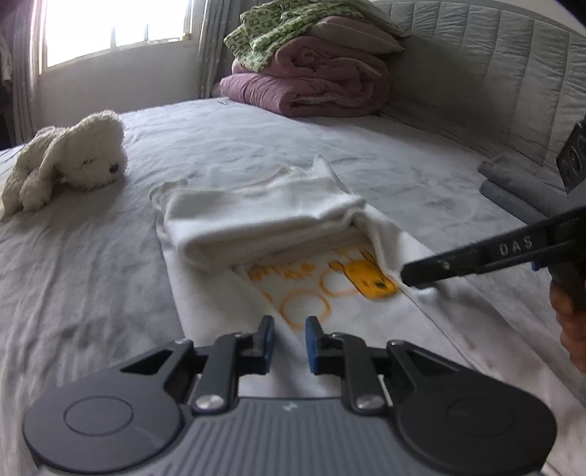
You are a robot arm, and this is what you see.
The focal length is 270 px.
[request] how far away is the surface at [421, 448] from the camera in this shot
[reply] I'd estimate 4.0 centimeters.
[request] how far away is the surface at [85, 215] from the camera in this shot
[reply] I'd estimate 27.6 centimeters.
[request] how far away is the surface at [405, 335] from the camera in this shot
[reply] I'd estimate 17.5 centimeters.
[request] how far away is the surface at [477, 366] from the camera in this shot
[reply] I'd estimate 15.0 centimeters.
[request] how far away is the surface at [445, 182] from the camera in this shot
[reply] I'd estimate 44.8 centimeters.
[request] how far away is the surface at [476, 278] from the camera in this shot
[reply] I'd estimate 22.9 centimeters.
